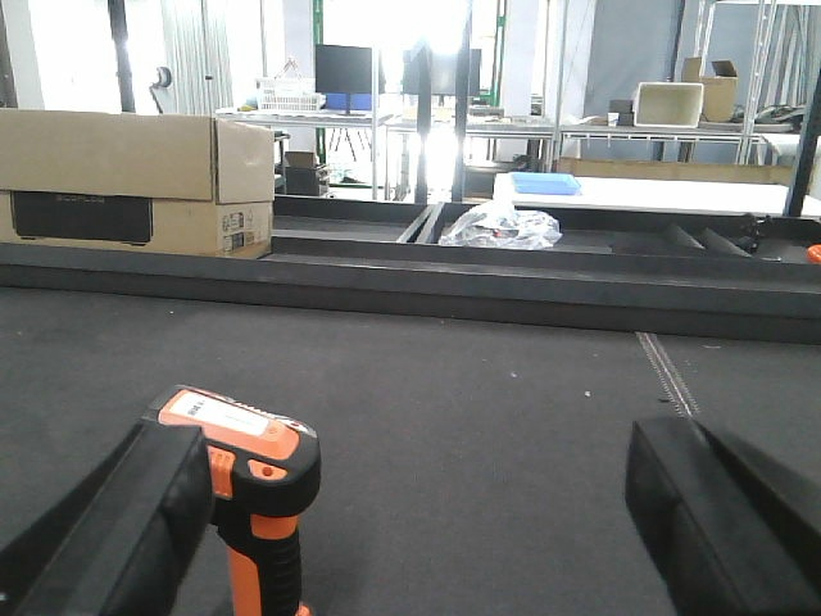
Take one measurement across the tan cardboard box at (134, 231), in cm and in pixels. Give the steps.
True size ≈ 8.6 cm
Endpoints: (134, 250), (136, 199)
Size in the image = sqrt((136 - 134)^2 + (250 - 199)^2) = 51 px
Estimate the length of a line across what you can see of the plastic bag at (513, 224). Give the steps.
True size ≈ 27.7 cm
Endpoints: (455, 222), (558, 227)
Size in the image = sqrt((558 - 455)^2 + (227 - 222)^2) = 103 px
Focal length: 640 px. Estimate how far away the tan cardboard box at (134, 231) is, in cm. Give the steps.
Depth = focal length * true size / size in the image = 640 * 8.6 / 51 = 107.9 cm
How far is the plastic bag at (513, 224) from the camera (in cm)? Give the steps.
Depth = focal length * true size / size in the image = 640 * 27.7 / 103 = 172.1 cm
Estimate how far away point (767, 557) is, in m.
0.079
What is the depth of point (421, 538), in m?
0.538
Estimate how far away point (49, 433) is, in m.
0.685
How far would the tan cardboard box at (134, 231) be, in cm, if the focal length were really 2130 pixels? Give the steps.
Depth = focal length * true size / size in the image = 2130 * 8.6 / 51 = 359.2 cm
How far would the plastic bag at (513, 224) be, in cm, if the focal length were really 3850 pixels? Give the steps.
Depth = focal length * true size / size in the image = 3850 * 27.7 / 103 = 1035.4 cm
